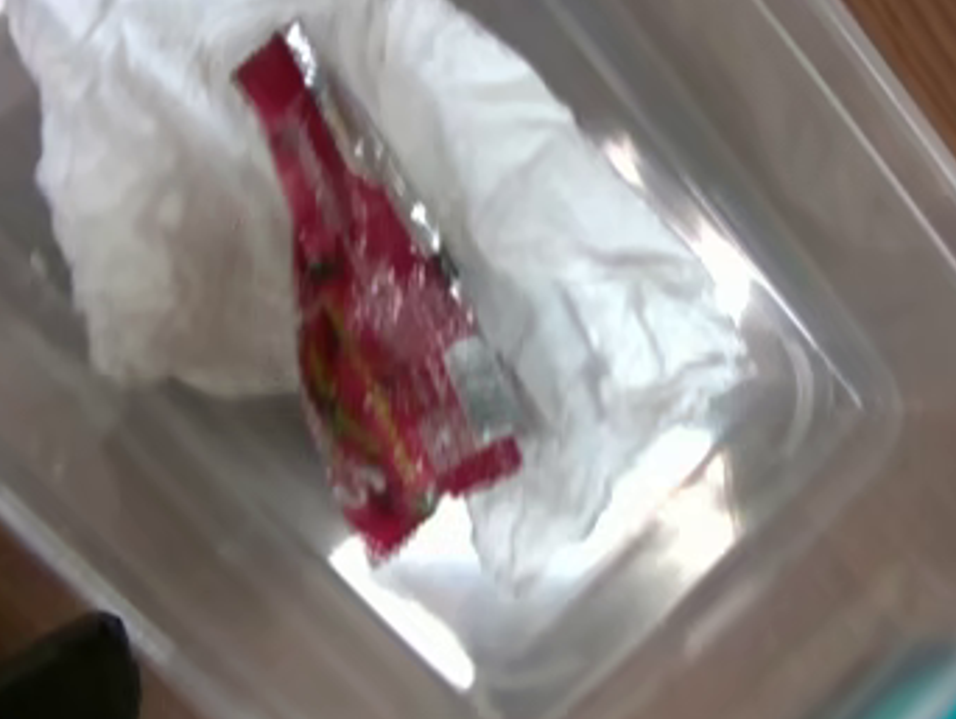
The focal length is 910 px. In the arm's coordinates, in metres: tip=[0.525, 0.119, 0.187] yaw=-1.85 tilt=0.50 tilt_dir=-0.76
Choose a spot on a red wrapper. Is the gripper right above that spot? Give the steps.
Red wrapper: at (403, 370)
Spot straight below the gripper: (422, 455)
Offset right in the image ≈ -0.006 m
Offset up in the image ≈ 0.023 m
Image right, in the arm's axes = (cos(yaw), sin(yaw)) = (cos(-1.85), sin(-1.85)) = (-0.276, -0.961)
Image up, in the arm's axes = (-sin(yaw), cos(yaw)) = (0.961, -0.276)
Move = offset right × image right + offset up × image up = -0.006 × (-0.276, -0.961) + 0.023 × (0.961, -0.276) = (0.024, -0.001) m
Target = tip + move = (0.525, 0.119) + (0.024, -0.001) = (0.549, 0.118) m
Length of the move = √(0.024² + (-0.001)²) = 0.024 m
Lined up (within 0.02 m)? 0.024 ≥ 0.02, so no
